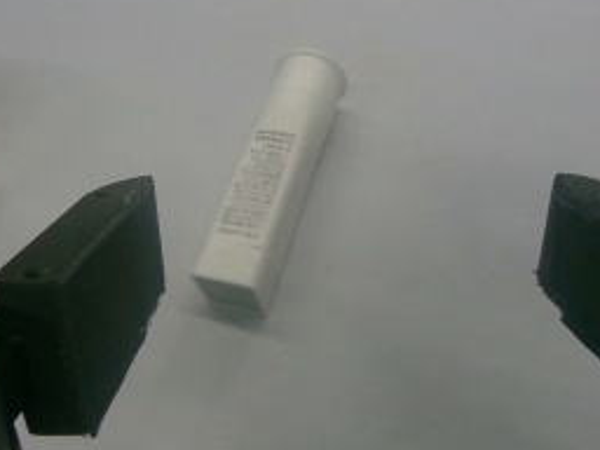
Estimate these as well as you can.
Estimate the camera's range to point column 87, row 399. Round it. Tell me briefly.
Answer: Depth: 7 cm.
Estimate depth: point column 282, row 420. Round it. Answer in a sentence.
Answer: Its depth is about 13 cm.
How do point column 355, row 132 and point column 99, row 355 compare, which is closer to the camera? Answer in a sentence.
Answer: Point column 99, row 355 is nearer the lens.
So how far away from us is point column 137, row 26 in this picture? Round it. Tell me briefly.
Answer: Roughly 23 cm.
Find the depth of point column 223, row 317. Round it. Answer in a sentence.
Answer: Its depth is about 15 cm.
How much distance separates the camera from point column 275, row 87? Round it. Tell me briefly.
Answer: About 17 cm from the camera.
